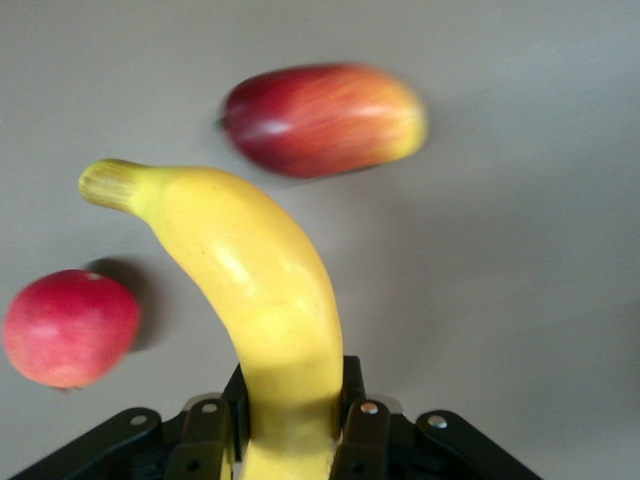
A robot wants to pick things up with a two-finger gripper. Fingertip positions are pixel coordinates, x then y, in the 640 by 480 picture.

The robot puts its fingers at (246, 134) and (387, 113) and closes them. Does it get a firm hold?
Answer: No

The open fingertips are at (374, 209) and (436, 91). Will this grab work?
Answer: No

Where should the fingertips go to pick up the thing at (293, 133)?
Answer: [[308, 51], [328, 192]]

